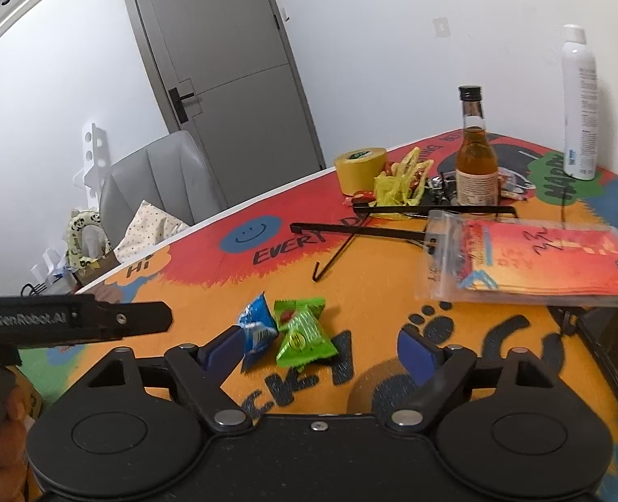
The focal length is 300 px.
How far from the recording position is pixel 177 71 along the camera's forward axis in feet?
4.84

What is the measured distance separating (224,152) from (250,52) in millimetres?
672

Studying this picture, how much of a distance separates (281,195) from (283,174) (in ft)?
5.05

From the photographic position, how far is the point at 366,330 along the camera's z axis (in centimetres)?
23.2

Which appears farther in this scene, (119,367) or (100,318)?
(100,318)

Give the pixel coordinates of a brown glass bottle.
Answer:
(477, 161)

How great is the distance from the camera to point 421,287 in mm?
253

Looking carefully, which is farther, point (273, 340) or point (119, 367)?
point (273, 340)

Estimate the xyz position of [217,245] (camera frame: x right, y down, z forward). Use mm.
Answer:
(-136, -8, 436)

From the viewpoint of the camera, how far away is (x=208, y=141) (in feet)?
5.71

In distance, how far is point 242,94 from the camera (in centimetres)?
167.9

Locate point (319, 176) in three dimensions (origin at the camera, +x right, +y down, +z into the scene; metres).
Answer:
(0.019, -0.137, 0.551)

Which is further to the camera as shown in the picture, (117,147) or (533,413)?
(117,147)

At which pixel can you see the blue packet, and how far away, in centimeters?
(256, 329), 22.4 centimeters

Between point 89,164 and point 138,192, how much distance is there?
912 mm

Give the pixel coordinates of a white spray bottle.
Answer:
(579,104)

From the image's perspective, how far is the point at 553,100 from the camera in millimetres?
377

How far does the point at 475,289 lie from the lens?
0.660 ft

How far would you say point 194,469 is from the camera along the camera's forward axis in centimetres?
4.0

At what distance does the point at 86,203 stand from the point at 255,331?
203.6 cm
